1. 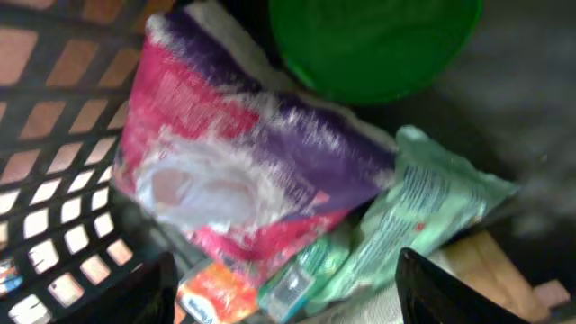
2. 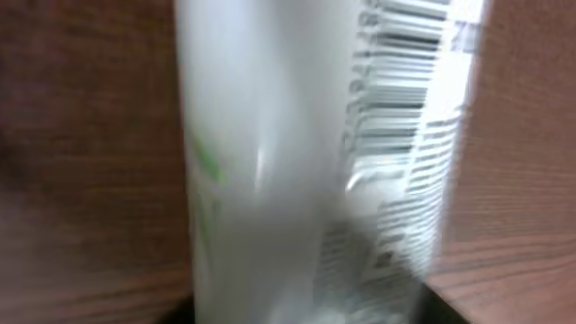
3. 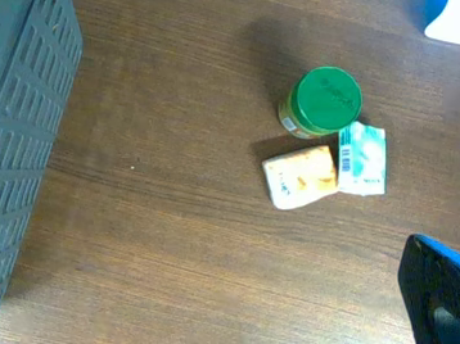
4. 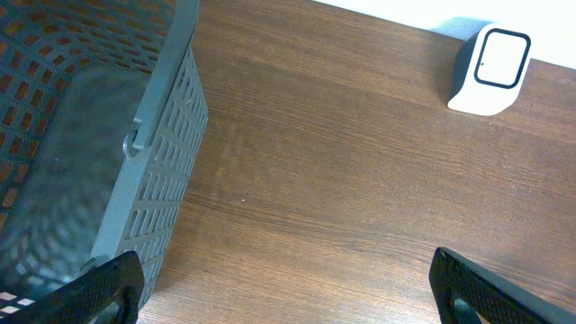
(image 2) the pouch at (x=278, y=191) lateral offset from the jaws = left by 0.3 inches
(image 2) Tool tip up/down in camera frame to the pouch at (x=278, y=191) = up
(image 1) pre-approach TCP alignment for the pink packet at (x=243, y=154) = left by 0.8 inches, up by 0.7 inches
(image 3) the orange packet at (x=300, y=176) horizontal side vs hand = right
